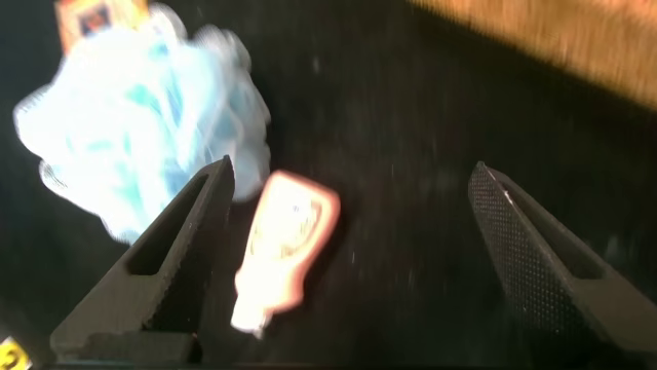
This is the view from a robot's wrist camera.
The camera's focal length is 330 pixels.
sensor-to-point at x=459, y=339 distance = 21 cm.
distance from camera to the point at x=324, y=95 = 25 cm.
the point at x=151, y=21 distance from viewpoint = 20 cm.
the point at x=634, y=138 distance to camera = 19 cm.
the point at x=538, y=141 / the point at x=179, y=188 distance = 22 cm.
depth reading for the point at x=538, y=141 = 20 cm.
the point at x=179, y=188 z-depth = 19 cm.
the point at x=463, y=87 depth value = 22 cm.
